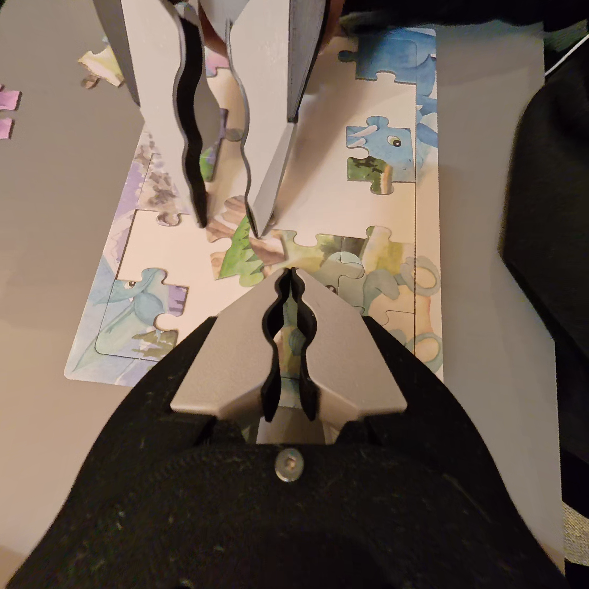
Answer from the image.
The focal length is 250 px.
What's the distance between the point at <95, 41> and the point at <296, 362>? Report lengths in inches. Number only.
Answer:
12.1
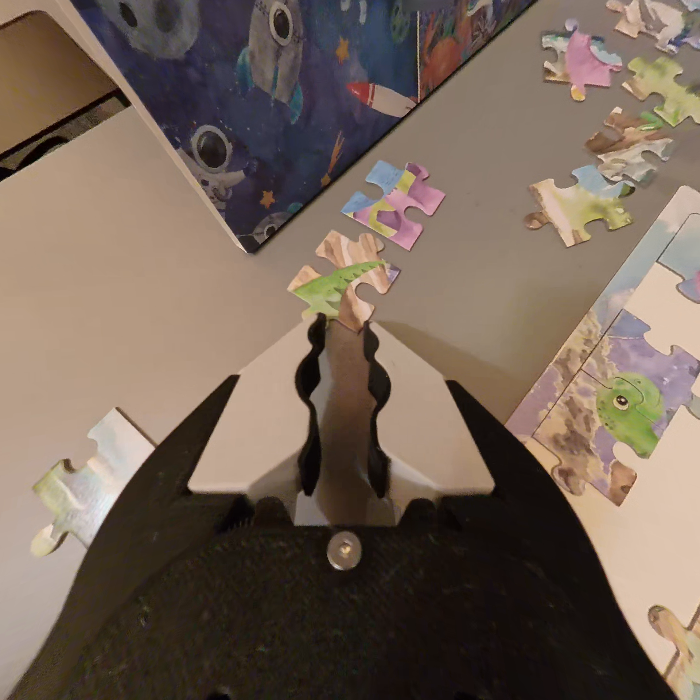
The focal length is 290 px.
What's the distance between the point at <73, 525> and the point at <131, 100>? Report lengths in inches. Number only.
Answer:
6.8
